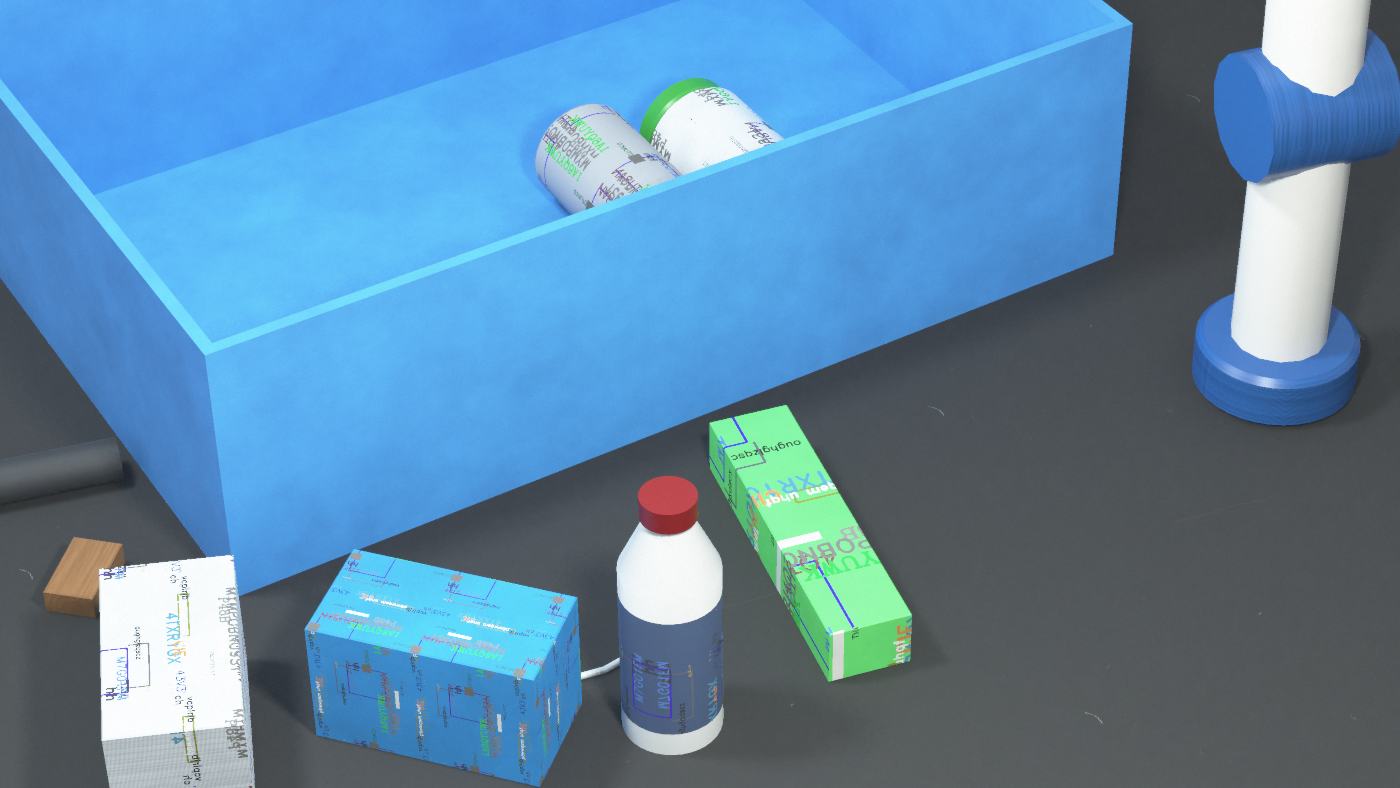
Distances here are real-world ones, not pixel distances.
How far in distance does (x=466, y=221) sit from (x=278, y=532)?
344 mm

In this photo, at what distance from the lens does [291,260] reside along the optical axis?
2081 millimetres

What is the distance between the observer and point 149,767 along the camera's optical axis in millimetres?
1667

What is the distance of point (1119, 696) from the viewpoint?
1.777 metres

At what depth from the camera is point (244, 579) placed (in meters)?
1.840

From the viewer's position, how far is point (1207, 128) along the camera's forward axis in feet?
7.182

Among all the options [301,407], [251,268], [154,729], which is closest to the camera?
[154,729]

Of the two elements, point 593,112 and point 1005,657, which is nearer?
point 1005,657

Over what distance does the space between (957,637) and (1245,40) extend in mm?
633

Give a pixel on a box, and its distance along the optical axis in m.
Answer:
(445,666), 1.694 m

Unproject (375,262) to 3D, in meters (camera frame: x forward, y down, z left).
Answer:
(2.078, -0.082, 0.202)

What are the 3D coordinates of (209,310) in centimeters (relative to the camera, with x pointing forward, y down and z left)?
(204.2, -5.1, 30.0)

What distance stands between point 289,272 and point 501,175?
163 millimetres

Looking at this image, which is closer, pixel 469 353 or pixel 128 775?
pixel 128 775

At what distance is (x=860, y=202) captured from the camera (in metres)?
1.936

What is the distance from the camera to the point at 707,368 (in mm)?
1944

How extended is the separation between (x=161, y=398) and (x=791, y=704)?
0.387 m

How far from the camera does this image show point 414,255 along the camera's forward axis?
2.084 metres
